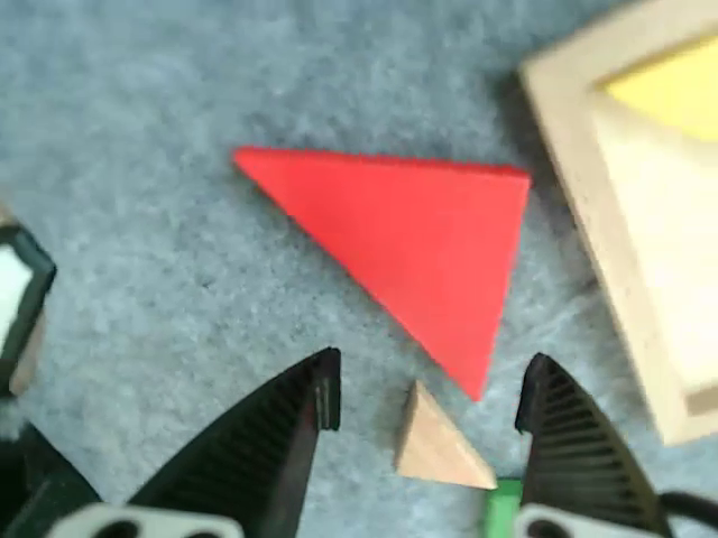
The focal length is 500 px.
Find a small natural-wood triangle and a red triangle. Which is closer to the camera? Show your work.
Small natural-wood triangle: pixel (440, 450), depth ≈ 15.6 cm
Red triangle: pixel (415, 240), depth ≈ 11.9 cm
Comparison: 11.9 < 15.6
Answer: red triangle
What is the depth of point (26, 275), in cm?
13.6
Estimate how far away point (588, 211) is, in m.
0.118
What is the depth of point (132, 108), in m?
0.118
